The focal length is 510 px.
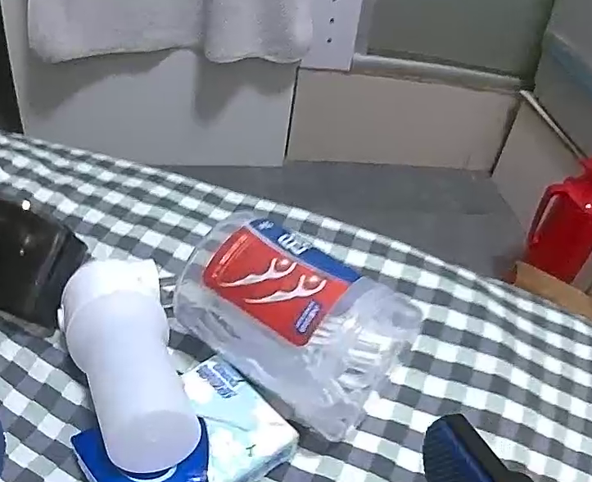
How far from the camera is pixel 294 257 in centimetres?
19.2

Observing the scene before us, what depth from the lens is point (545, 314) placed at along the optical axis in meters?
0.266

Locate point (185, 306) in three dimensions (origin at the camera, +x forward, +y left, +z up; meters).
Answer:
(0.200, 0.044, -0.026)

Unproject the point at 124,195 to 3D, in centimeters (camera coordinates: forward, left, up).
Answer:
(28.7, 10.1, 2.8)

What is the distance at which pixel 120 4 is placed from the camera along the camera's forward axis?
83.9 centimetres

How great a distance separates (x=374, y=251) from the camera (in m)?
0.274

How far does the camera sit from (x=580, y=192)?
2.675 ft

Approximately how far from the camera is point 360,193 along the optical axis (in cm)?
119.3

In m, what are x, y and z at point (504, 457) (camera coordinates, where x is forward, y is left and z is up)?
(0.198, -0.096, -0.093)

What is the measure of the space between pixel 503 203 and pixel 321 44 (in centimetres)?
62.7

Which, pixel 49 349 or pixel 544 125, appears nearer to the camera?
pixel 49 349

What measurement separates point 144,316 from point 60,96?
97.4 cm

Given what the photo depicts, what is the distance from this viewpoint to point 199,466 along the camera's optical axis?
163 mm

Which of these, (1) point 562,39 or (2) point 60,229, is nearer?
(2) point 60,229

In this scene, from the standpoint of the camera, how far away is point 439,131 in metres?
1.245

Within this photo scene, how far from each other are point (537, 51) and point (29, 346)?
4.229 ft

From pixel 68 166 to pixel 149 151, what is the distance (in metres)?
0.858

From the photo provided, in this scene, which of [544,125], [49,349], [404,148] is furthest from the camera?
[404,148]

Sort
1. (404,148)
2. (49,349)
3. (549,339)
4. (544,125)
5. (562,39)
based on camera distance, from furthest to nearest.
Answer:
1. (404,148)
2. (544,125)
3. (562,39)
4. (549,339)
5. (49,349)

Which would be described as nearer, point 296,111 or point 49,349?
point 49,349

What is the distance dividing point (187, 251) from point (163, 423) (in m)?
0.125

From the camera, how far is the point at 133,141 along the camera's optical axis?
1.101 metres
